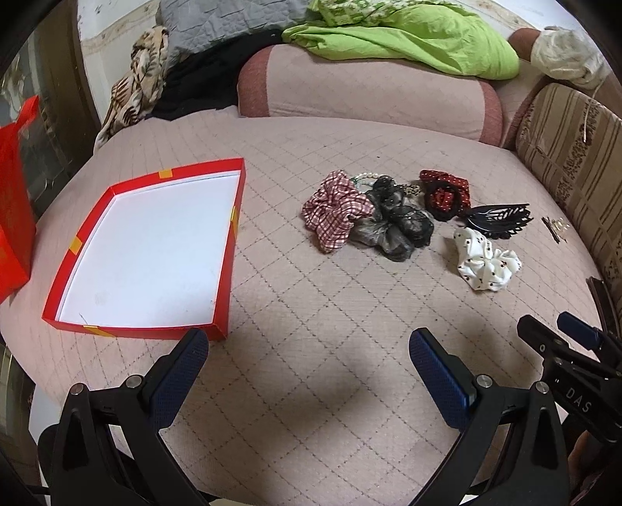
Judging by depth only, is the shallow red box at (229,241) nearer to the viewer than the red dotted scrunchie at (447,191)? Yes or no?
Yes.
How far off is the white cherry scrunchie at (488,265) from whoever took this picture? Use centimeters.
19.5 centimeters.
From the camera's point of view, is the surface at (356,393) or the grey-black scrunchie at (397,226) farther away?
The grey-black scrunchie at (397,226).
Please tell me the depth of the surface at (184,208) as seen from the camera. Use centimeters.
28.3 centimeters.
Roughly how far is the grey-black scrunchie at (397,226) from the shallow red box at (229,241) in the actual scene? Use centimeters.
16.6 centimeters.
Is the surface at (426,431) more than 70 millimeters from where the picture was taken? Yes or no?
Yes.
